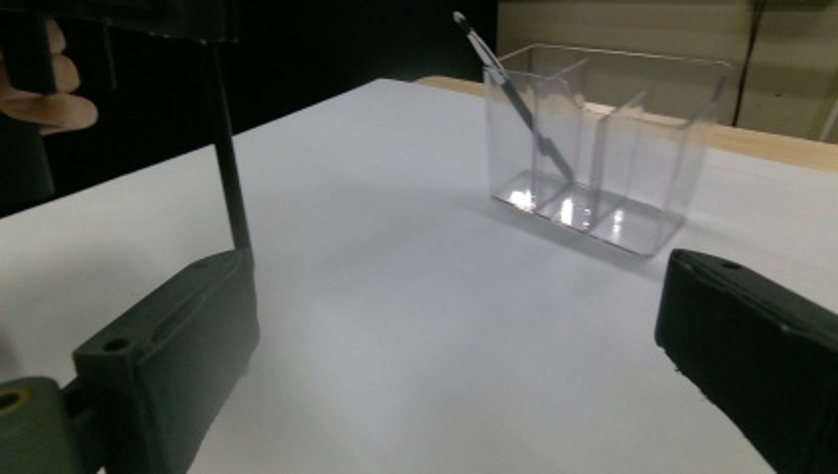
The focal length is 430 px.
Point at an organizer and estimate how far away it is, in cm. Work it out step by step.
Position in the image: (597, 162)
Edges: (490, 139), (702, 160)
Span in the image = sqrt((702 - 490)^2 + (160 - 139)^2) = 213 px
True span: about 12.8 cm
Distance = focal length * true span / span in the image = 430 * 12.8 / 213 = 25.8 cm
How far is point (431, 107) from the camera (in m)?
0.511
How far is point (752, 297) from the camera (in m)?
0.068
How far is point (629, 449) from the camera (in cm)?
17.1
